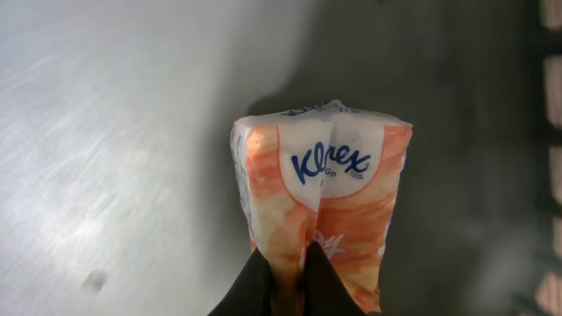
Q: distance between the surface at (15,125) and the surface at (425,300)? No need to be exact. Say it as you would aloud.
Eighteen centimetres

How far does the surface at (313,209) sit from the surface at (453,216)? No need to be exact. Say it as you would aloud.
Nine centimetres

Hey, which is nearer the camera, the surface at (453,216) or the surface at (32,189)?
The surface at (32,189)

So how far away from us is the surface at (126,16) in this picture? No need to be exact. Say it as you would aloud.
Eight centimetres

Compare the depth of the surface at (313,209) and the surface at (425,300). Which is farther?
The surface at (425,300)

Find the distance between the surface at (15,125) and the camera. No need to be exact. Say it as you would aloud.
Nine centimetres

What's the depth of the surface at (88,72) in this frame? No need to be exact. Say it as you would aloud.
Nine centimetres

